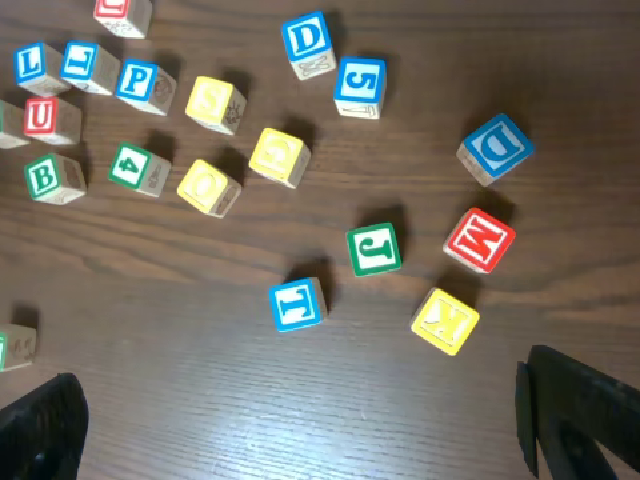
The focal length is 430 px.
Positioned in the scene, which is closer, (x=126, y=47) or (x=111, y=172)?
(x=111, y=172)

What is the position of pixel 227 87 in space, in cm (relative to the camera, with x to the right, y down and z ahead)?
(-6.6, -10.8, 30.2)

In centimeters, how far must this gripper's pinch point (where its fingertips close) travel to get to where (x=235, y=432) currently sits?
25.0

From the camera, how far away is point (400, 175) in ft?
1.009

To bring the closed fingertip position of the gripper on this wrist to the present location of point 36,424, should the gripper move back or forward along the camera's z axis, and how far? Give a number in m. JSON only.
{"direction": "back", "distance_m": 0.020}

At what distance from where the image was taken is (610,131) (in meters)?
0.287

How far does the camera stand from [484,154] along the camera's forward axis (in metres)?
0.269

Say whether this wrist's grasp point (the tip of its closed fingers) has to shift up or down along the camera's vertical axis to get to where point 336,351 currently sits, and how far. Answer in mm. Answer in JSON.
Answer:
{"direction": "down", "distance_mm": 44}

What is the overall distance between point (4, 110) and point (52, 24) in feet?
0.307

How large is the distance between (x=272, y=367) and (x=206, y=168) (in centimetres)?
15.1

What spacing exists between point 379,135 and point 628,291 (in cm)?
18.5

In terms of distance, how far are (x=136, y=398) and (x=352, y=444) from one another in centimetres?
17.0

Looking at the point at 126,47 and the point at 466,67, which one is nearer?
the point at 466,67

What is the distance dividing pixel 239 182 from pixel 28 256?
0.662ft

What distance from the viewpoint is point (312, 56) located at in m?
0.294

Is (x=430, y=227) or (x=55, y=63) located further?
(x=55, y=63)

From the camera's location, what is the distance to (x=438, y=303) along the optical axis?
268 mm

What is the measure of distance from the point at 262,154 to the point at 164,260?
11.9 cm

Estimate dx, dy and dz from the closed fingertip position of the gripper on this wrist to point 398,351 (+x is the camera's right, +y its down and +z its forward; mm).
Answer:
(60, 41, 204)

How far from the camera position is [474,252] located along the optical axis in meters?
0.266

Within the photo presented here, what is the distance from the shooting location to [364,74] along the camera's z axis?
28.6 centimetres

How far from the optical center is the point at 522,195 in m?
0.293

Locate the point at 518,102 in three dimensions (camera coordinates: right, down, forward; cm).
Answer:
(13.2, -9.3, 29.8)

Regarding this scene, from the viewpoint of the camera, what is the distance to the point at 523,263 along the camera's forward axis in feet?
0.951

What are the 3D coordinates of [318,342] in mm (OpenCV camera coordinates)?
(-2, 72, 309)
